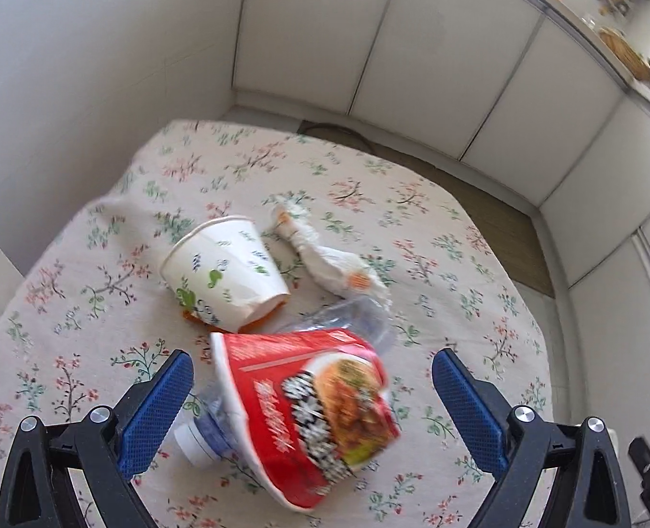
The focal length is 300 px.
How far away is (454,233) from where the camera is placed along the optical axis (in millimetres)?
368

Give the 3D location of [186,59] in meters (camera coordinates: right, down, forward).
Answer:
(-0.314, -0.480, 0.509)

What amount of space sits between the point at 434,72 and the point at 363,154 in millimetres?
547

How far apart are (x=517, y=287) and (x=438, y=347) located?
0.672m

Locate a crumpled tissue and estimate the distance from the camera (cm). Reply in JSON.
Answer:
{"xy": [338, 265], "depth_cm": 24.8}

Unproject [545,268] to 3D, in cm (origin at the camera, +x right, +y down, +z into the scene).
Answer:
(80.2, 0.9, 85.3)

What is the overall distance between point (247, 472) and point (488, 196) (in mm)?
1115

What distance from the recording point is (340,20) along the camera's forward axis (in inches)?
23.62

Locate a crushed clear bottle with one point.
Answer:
[204, 437]

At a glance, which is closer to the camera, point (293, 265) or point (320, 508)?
point (320, 508)

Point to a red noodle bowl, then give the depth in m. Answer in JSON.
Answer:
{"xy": [315, 413], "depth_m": 0.136}

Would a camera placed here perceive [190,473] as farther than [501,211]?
No

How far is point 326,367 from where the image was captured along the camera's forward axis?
150 millimetres

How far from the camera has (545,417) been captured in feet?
0.790

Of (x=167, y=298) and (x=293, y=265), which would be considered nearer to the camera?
(x=167, y=298)

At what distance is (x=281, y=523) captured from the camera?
149mm

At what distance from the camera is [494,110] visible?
706 mm

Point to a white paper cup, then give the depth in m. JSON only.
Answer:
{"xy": [223, 274], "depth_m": 0.197}

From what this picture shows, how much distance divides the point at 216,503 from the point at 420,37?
0.964 meters

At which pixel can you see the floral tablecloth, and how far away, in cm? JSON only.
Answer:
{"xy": [458, 256], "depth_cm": 34.5}

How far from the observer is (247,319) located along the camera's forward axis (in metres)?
0.195

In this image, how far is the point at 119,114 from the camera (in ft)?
1.279
